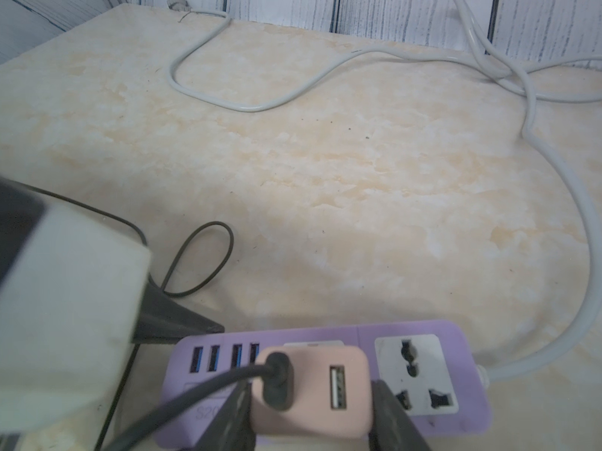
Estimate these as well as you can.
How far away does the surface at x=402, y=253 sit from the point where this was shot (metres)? 0.180 meters.
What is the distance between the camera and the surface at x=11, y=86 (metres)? 0.364 meters.
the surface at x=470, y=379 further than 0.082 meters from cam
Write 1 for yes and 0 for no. 1
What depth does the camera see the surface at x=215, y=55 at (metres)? 0.370 meters.
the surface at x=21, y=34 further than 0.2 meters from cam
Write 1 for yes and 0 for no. 1
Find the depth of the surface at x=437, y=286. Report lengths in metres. 0.165 meters.
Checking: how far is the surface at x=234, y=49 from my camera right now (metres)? 0.376 meters.
